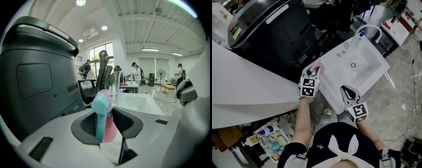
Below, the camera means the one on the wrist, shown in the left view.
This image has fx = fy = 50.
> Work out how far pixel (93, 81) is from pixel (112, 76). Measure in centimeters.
Best guess: 74.9 cm.
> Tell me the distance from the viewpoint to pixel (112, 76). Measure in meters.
Its depth is about 1.676 m.
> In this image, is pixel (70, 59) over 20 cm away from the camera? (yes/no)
Yes
